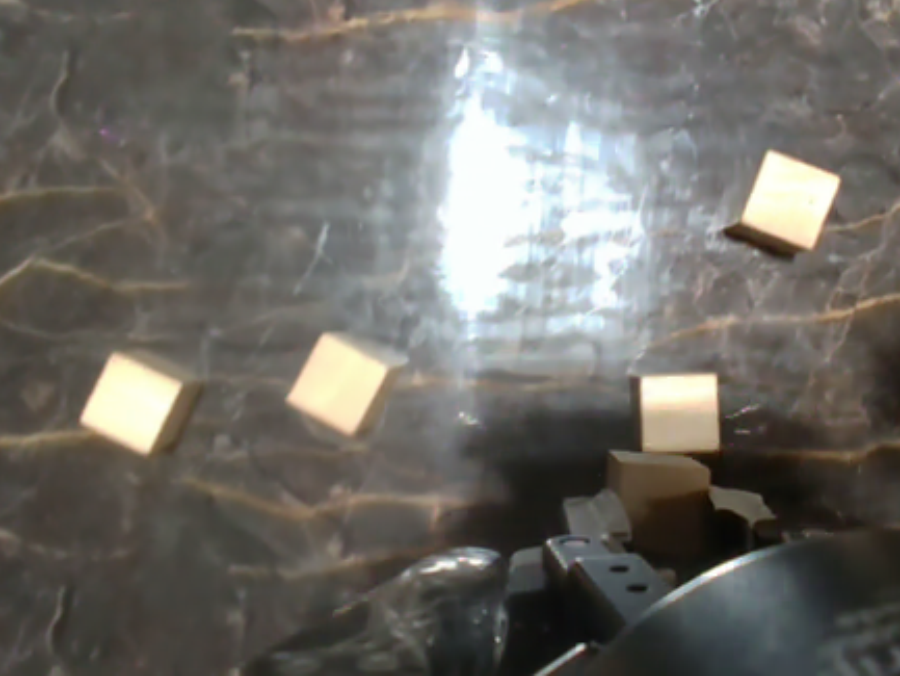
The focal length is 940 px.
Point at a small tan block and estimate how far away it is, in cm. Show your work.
Location: (348, 375)
Endpoints: (323, 423), (365, 342)
Apparent span = √((365 − 323)² + (423 − 342)²) = 91 px
Real span ≈ 2.3 cm
Depth = focal length × real span / apparent span = 940 × 2.3 / 91 = 23.8 cm
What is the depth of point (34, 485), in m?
0.261
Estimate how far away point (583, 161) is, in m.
0.259
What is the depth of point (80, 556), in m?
0.260
